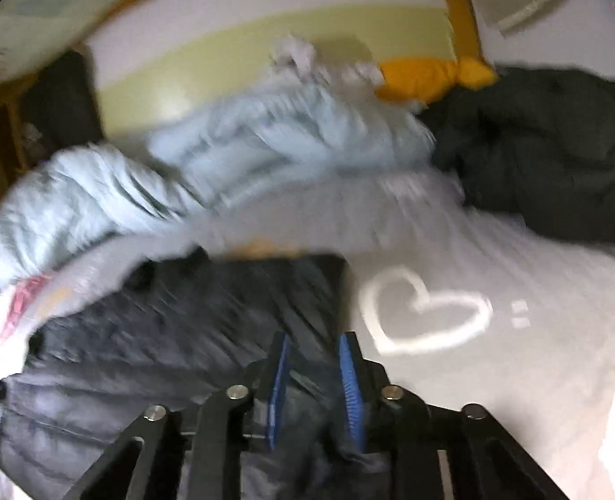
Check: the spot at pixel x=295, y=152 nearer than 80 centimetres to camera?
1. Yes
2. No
1.
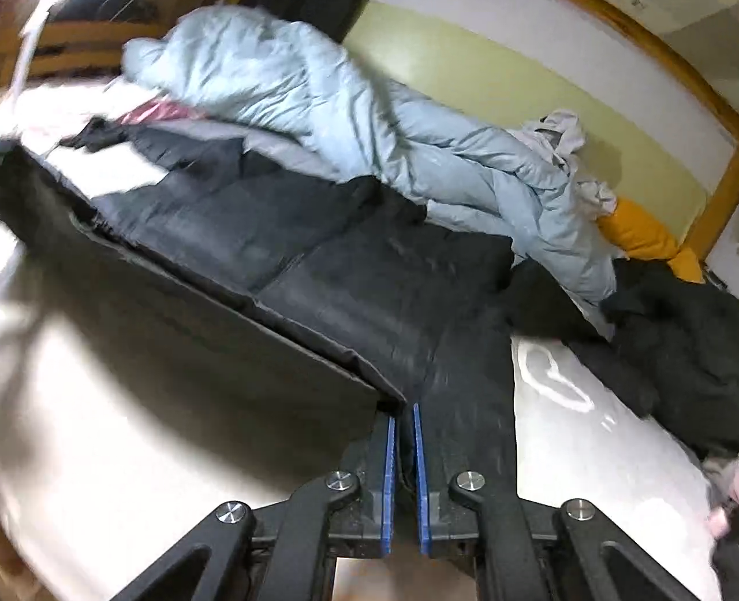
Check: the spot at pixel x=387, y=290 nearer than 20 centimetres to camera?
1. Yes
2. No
2.
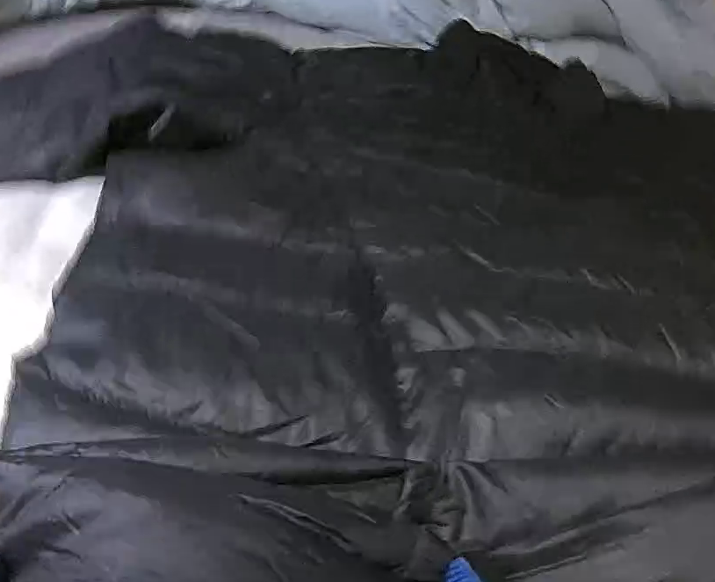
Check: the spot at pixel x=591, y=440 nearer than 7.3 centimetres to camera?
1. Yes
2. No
2.
